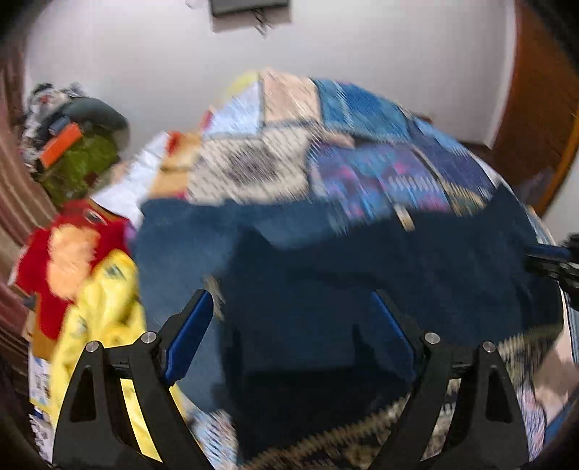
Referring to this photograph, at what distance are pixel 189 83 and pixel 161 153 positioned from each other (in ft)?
2.330

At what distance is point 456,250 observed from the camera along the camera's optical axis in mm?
196

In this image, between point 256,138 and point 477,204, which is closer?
point 477,204

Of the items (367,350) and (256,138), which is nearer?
(367,350)

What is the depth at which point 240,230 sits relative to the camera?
287mm

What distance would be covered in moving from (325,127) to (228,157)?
21.0cm

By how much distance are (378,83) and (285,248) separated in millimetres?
1398

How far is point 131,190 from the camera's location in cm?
48.7

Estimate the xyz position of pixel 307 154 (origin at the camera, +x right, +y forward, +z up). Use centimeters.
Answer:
(3.4, 41.6, 15.3)

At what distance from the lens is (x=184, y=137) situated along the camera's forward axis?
431 millimetres

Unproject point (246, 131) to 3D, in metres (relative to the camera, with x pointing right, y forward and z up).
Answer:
(-0.092, 0.425, 0.211)

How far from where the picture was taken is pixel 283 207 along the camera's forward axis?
295 mm

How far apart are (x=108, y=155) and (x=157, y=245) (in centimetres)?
135.0

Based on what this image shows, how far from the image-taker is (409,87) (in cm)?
110.0

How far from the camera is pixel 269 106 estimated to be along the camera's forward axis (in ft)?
1.456

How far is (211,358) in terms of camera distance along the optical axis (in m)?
0.193

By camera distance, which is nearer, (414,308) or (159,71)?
(414,308)

